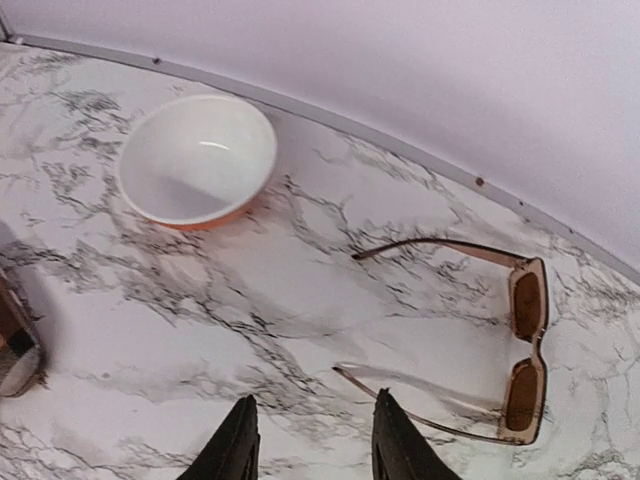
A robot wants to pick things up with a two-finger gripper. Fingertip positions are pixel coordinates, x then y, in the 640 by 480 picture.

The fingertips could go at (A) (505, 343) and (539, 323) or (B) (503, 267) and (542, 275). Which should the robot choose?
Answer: A

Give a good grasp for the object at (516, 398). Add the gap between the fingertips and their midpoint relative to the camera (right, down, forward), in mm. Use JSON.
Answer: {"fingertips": [[498, 348], [545, 338]], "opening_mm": 52, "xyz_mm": [168, 84, 231]}

